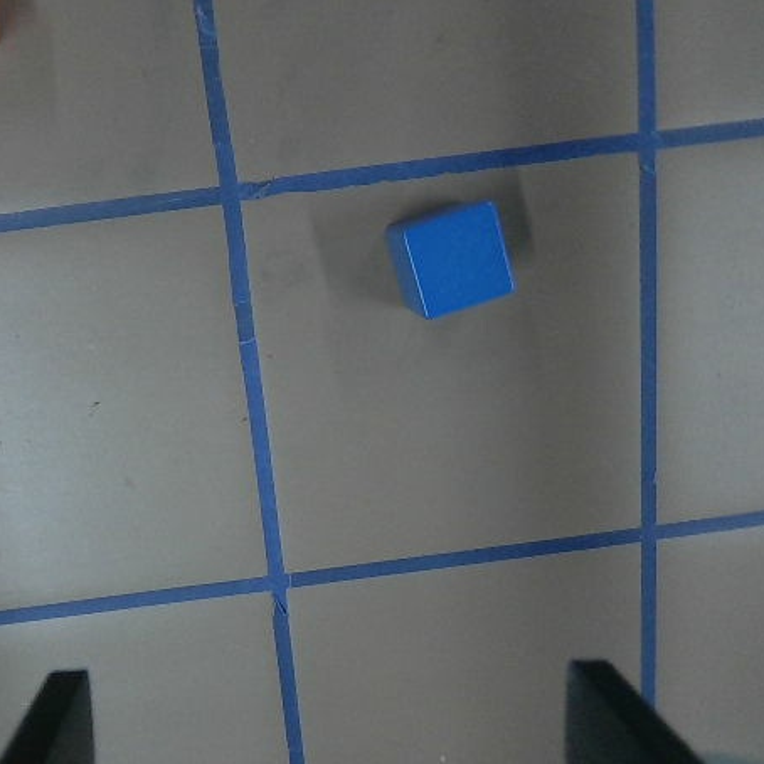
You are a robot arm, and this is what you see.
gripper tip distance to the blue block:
28.7 cm
